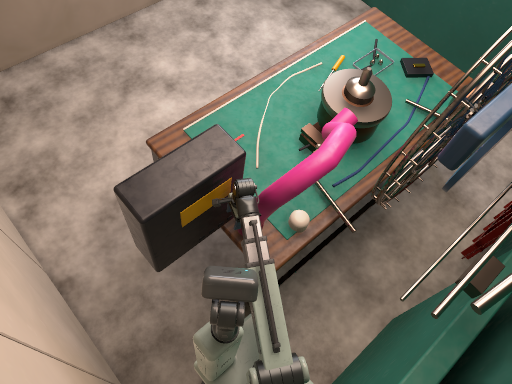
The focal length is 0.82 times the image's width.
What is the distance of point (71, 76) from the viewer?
3.120m

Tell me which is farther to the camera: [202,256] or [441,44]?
[441,44]

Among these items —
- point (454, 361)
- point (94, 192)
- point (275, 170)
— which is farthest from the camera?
point (94, 192)

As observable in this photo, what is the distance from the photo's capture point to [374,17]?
266.7cm

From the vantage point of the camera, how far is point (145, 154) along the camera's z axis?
2.853 m

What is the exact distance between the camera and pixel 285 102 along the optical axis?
223.7cm

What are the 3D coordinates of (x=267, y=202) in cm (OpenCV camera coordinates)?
(4.0, 3.7, 147.9)

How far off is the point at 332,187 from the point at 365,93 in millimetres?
457

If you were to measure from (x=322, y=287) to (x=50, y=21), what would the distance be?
8.764 feet

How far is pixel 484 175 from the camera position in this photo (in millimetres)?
3046

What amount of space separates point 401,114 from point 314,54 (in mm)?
607

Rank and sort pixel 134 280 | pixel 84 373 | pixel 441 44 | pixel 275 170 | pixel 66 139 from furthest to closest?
pixel 441 44 > pixel 66 139 > pixel 134 280 > pixel 275 170 > pixel 84 373

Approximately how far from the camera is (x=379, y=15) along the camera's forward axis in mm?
2681

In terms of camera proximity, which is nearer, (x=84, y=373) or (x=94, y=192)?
(x=84, y=373)

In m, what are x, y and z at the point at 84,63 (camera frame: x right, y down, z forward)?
(-1.301, -0.975, 3.193)

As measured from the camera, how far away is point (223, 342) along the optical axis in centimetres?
99.4

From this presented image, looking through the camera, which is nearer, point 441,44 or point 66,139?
point 66,139

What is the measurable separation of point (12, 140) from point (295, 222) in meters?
2.094

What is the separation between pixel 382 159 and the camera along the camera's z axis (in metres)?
2.116

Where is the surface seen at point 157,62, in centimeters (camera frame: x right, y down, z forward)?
(-76.5, -100.6, 327.1)

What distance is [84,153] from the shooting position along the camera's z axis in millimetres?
2811

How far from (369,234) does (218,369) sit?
5.726ft

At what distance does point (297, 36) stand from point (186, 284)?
7.533 feet
